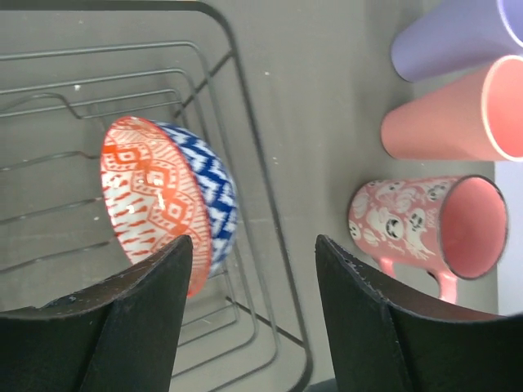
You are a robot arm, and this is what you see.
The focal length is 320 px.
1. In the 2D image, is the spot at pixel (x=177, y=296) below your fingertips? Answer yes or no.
Yes.
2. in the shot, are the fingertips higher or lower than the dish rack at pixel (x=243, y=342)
In the shot, the fingertips appear higher than the dish rack at pixel (x=243, y=342).
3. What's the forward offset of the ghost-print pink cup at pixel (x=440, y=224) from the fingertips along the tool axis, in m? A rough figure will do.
Along where the gripper points, the separation between its tips and the ghost-print pink cup at pixel (x=440, y=224) is 0.06 meters.
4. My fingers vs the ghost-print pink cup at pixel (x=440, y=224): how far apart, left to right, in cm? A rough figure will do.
In the left-right direction, the ghost-print pink cup at pixel (x=440, y=224) is displaced from the claw by 14 centimeters to the right.
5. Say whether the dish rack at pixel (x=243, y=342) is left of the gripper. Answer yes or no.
Yes.
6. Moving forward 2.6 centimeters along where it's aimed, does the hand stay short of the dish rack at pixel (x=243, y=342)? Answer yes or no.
No.
